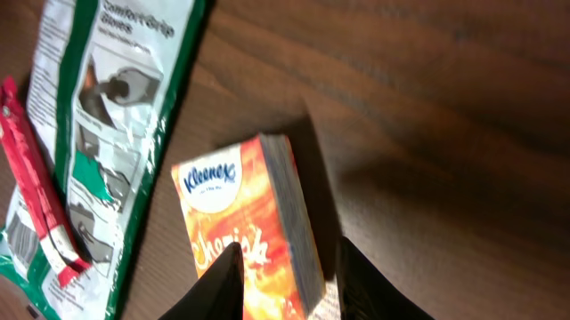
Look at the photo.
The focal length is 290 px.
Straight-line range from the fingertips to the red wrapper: 20.1 centimetres.
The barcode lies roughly 23.1 centimetres from the fingertips.
